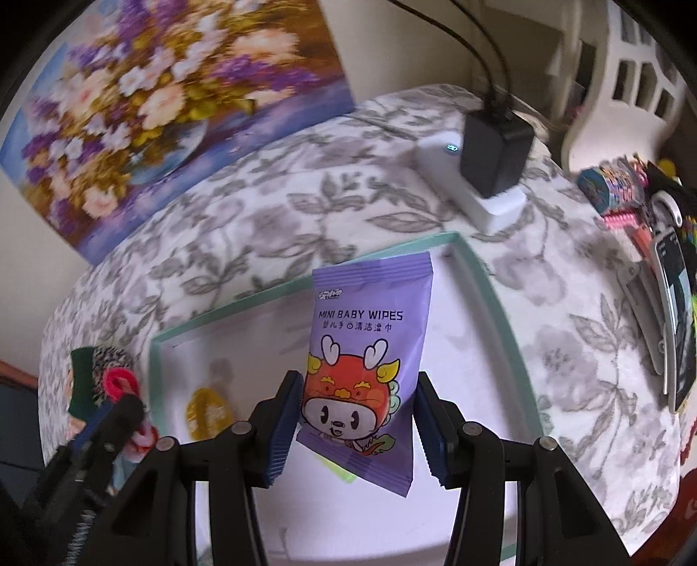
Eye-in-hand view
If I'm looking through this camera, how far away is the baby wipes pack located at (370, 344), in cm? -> 10.6 cm
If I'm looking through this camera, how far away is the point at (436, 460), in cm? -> 7.3 cm
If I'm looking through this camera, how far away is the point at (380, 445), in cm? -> 9.6 cm
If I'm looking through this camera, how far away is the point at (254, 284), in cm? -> 23.6 cm
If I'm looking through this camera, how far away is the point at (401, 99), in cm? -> 30.7 cm
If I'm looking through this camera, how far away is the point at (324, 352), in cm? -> 11.3 cm
